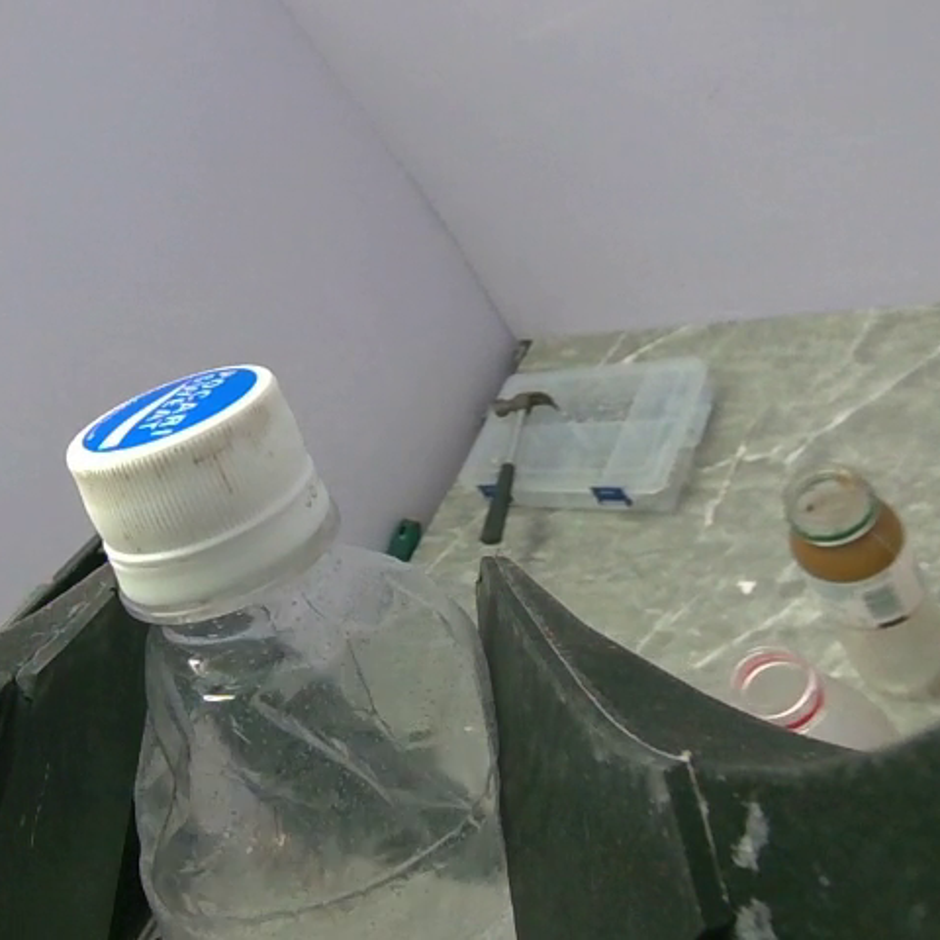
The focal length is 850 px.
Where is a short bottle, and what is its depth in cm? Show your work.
Position in the image: (318, 801)
Endpoints: (147, 692), (475, 634)
Apparent span = sqrt((475 - 147)^2 + (692 - 634)^2) = 333 px
Actual span ≈ 4.9 cm
Depth = focal length * actual span / apparent span = 850 * 4.9 / 333 = 12.5 cm
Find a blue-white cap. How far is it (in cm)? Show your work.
Position in the image: (190, 469)
Endpoints: (100, 532), (304, 446)
Apparent span = sqrt((304 - 100)^2 + (532 - 446)^2) = 221 px
Actual span ≈ 2.9 cm
Depth = focal length * actual span / apparent span = 850 * 2.9 / 221 = 11.2 cm
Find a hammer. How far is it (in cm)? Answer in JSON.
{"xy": [508, 406], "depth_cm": 79.6}
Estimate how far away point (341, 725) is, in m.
0.12
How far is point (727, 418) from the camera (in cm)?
70.2
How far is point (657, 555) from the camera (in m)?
0.66
